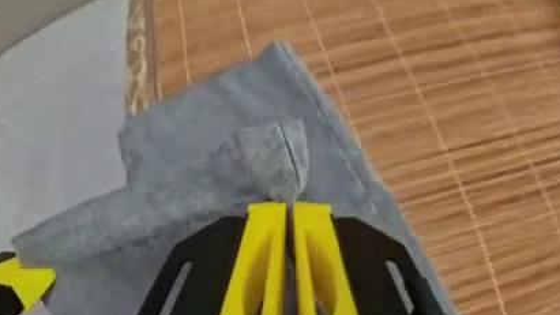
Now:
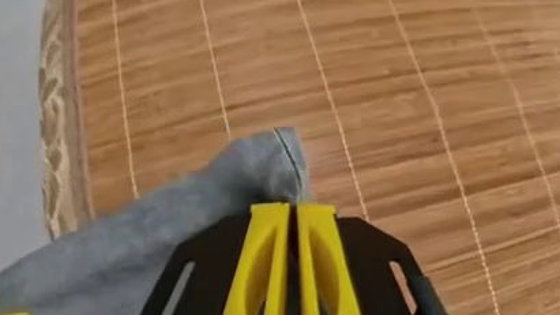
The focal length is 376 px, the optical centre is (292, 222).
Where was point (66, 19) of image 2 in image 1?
out of view
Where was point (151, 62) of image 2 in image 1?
[200, 9]
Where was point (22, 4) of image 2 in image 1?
[98, 39]
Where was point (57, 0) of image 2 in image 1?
out of view
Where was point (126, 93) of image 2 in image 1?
[184, 26]
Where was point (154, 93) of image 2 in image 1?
[201, 24]
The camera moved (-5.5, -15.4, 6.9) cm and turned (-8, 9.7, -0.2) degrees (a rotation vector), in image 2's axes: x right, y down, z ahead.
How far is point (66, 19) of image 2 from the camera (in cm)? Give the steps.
Match in image 1: out of view, so can't triangulate
Depth ≈ 21.5 cm
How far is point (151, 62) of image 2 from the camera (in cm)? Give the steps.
Match in image 1: (200, 9)
Lens distortion: too large to triangulate
Depth ≈ 20.7 cm
